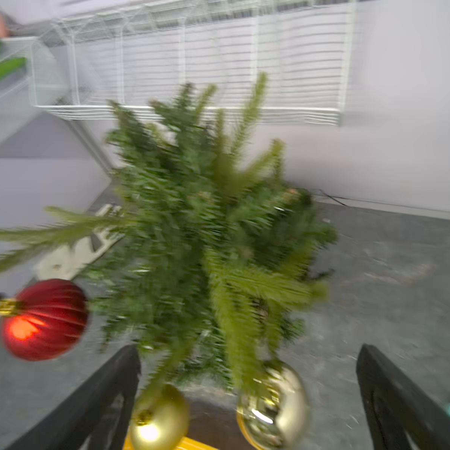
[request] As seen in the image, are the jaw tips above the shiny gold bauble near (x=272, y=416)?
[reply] Yes.
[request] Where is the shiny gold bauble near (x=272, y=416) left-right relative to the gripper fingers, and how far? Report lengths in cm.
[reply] 2 centimetres to the right.
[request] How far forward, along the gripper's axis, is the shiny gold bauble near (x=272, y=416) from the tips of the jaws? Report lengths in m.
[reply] 0.04 metres.
